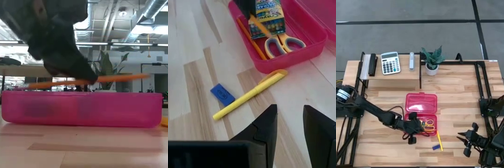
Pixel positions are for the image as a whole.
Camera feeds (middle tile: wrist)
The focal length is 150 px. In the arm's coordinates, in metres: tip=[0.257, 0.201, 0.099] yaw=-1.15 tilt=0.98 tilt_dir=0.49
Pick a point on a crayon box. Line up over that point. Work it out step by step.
Crayon box: at (268, 17)
Spot straight below the gripper: (291, 147)
Error right in the picture ≈ -0.030 m
Error up in the picture ≈ 0.230 m
Picture right, in the arm's axes = (cos(yaw), sin(yaw)) = (cos(-1.15), sin(-1.15)) = (0.408, -0.913)
Picture up, in the arm's axes = (-sin(yaw), cos(yaw)) = (0.913, 0.408)
Move = error right · picture right + error up · picture up = -0.030 · (0.408, -0.913) + 0.230 · (0.913, 0.408) = (0.198, 0.121) m
Goal = tip + move = (0.257, 0.201) + (0.198, 0.121) = (0.455, 0.322) m
Length of the move = √(0.198² + 0.121²) = 0.232 m
Already lined up (within 0.02 m)? 0.232 ≥ 0.02, so no
